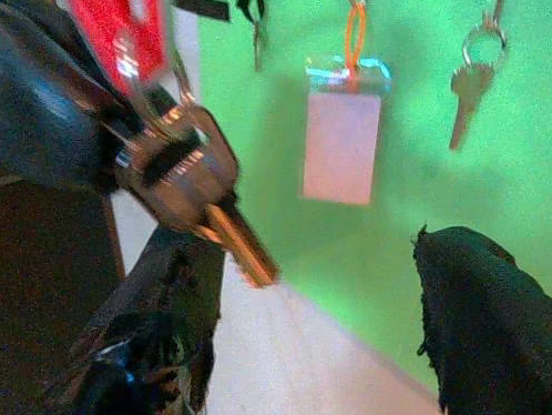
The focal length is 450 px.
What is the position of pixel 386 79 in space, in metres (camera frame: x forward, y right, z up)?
(0.264, 0.066, 0.077)

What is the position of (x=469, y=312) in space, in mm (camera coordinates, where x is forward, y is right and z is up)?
(75, 33, -18)

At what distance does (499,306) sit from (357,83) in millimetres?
229

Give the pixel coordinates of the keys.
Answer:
[180, 173]

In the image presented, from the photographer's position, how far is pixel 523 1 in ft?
0.65

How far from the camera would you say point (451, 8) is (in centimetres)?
22.1

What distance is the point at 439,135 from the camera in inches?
9.93

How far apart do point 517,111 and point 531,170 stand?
0.102ft

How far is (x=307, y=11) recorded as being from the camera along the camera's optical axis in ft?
0.95

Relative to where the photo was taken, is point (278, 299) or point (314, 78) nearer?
point (314, 78)

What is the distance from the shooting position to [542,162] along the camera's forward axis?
21.7 centimetres

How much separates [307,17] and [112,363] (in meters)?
0.28

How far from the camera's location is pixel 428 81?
245 millimetres

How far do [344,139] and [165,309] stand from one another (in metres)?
0.24

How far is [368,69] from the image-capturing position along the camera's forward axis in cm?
27.0

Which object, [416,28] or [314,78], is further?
[314,78]

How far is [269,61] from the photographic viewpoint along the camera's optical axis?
33.3 centimetres
